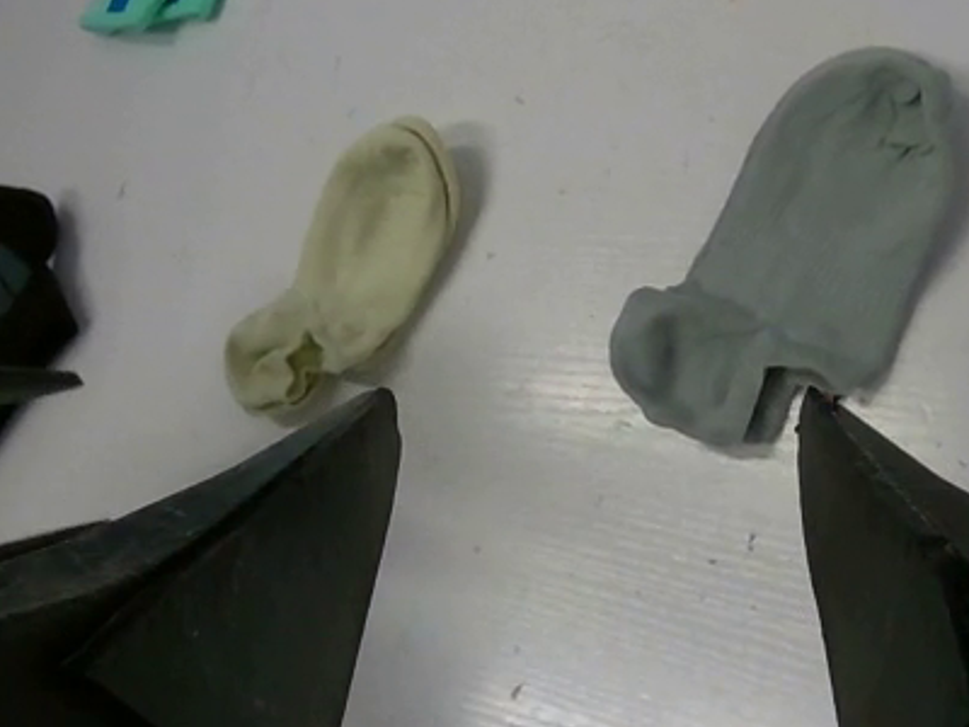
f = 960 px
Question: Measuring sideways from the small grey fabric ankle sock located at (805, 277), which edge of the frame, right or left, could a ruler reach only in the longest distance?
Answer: left

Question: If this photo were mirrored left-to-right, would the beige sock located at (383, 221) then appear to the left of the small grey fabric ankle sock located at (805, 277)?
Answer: no

